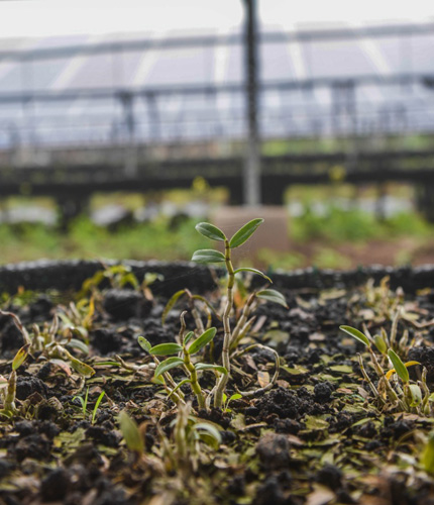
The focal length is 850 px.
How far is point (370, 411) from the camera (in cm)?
49.7
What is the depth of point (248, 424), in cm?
48.5
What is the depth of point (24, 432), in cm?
46.6
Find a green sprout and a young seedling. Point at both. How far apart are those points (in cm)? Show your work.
Green sprout: at (205, 335), depth ≈ 47.5 cm
Young seedling: at (230, 289), depth ≈ 49.9 cm
Difference across the image ≈ 2.9 cm
Depth difference = 49.9 − 47.5 = 2.4 cm
Distance = √(difference across the image² + depth difference²) = √(2.9² + 2.4²) = 3.8 cm
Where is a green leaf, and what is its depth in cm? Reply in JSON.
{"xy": [131, 433], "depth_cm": 41.5}
